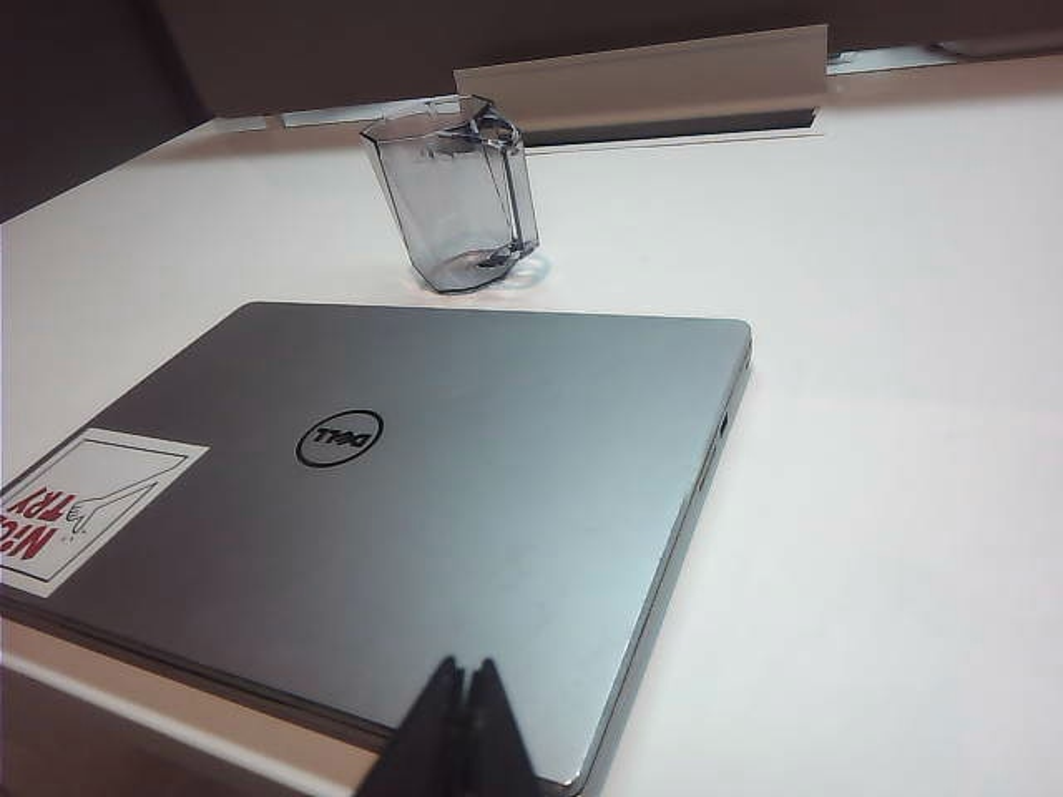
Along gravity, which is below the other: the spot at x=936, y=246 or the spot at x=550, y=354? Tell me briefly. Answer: It's the spot at x=936, y=246.
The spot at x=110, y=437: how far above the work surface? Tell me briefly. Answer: It's 2.1 cm up.
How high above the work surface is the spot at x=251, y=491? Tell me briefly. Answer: It's 2.1 cm up.
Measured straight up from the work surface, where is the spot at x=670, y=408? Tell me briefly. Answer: Its height is 2.1 cm.
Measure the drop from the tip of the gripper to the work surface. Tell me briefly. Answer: The drop is 12.7 cm.
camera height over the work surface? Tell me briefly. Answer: It's 20.9 cm up.
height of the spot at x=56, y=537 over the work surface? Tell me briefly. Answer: It's 2.1 cm up.
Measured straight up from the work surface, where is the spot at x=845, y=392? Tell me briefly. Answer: It's 0.0 cm up.
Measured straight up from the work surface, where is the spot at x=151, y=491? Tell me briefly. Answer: Its height is 2.1 cm.
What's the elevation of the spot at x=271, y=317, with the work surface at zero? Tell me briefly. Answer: It's 2.1 cm up.
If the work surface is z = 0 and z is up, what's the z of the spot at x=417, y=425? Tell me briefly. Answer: Its height is 2.1 cm.
